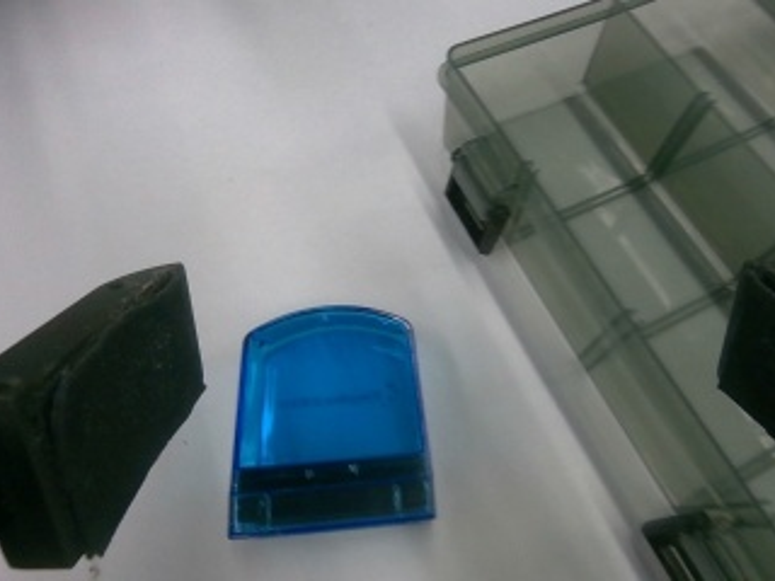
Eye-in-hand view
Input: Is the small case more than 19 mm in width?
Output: yep
